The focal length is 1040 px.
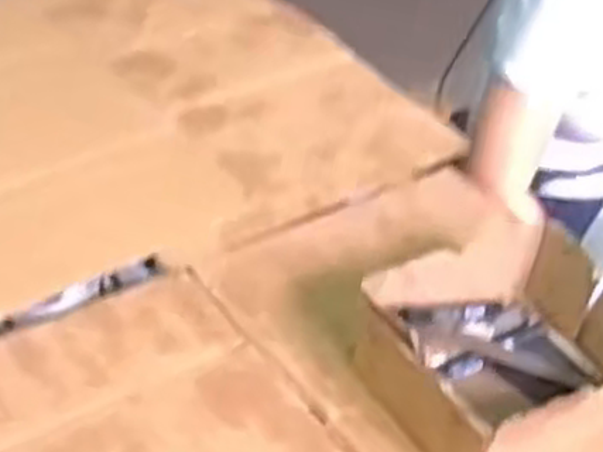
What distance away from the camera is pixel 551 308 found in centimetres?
88.0

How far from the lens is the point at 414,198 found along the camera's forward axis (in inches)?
41.80

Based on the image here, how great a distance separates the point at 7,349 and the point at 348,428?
27.7 centimetres

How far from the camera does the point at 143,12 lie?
3.958 ft

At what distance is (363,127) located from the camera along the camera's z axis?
3.489 feet

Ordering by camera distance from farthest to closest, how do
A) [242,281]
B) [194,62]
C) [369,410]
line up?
[194,62]
[242,281]
[369,410]

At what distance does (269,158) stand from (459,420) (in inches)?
15.25

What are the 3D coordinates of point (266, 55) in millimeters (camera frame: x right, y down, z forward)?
(-39, -186, 1154)

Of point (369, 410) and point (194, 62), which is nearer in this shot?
point (369, 410)

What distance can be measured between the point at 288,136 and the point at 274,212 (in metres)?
0.106

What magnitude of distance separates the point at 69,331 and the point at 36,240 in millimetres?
113

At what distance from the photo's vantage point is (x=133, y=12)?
1.208 metres

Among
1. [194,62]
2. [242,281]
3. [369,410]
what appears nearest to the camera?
[369,410]

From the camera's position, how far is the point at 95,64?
3.695 ft

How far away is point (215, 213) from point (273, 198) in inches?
2.29

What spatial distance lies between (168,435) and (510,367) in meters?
0.278

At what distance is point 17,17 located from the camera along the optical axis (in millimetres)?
1190

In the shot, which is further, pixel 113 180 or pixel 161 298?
pixel 113 180

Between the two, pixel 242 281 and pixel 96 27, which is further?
pixel 96 27

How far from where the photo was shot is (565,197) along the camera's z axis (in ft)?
4.367

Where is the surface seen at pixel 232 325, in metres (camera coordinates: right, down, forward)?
(-0.058, 0.084, 0.871)

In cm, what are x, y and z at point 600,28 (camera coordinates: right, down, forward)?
(34.4, -22.6, 120.4)

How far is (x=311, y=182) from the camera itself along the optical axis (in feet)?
3.302
